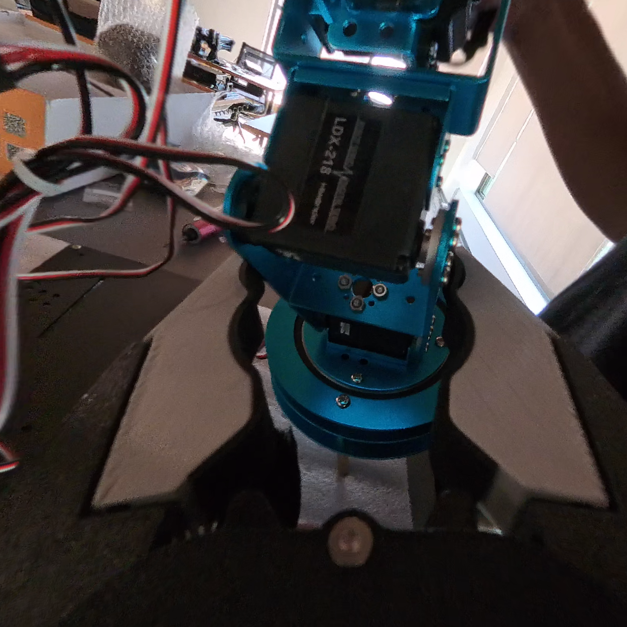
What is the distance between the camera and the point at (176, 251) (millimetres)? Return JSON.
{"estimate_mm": 374}
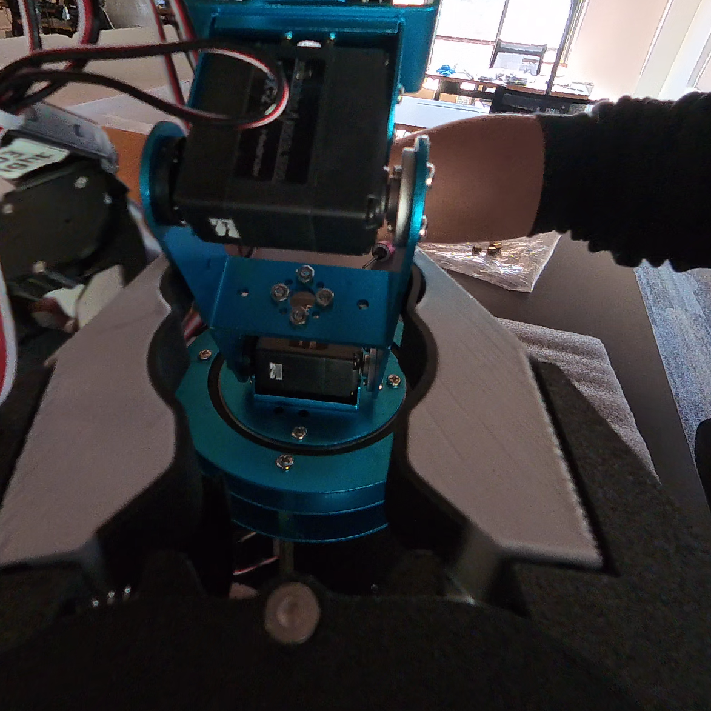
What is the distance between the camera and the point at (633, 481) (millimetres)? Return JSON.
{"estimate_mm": 78}
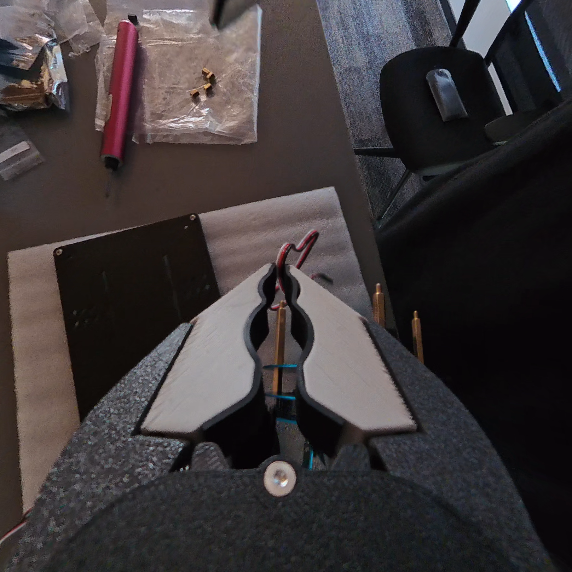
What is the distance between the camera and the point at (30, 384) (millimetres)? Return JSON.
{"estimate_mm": 233}
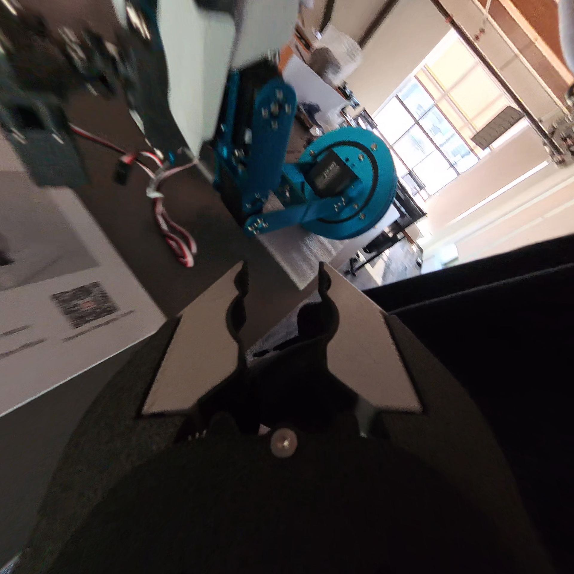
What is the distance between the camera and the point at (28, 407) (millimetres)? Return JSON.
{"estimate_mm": 94}
